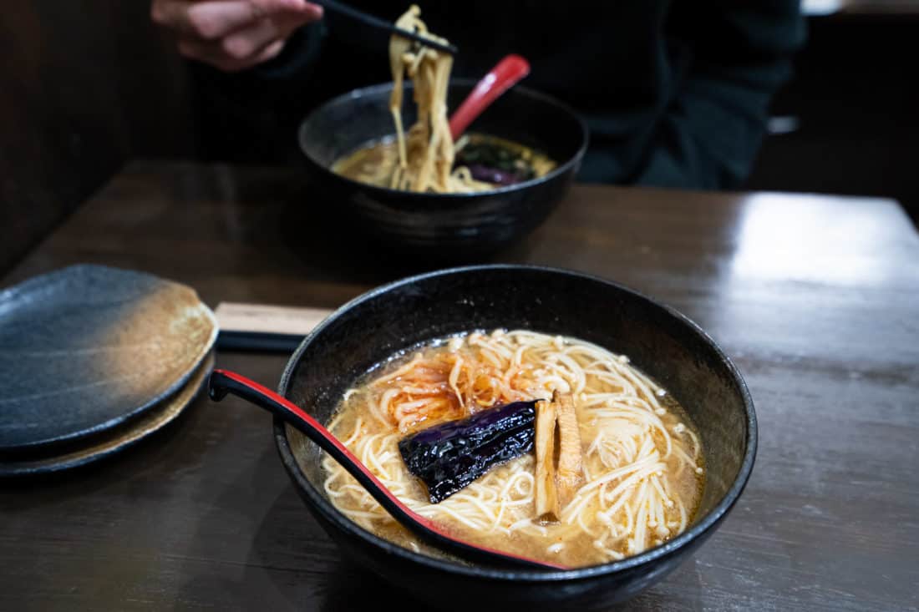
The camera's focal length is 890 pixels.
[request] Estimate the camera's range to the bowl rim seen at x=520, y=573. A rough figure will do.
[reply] It's roughly 333 mm from the lens.
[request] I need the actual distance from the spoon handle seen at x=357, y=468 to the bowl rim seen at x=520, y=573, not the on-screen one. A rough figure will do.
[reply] roughly 96 mm
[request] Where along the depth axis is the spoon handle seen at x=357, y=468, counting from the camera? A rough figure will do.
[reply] About 394 mm.
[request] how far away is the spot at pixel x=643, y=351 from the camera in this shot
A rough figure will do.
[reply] Looks like 489 mm.
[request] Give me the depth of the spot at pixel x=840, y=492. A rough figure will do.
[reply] The spot at pixel x=840, y=492 sits about 477 mm away.
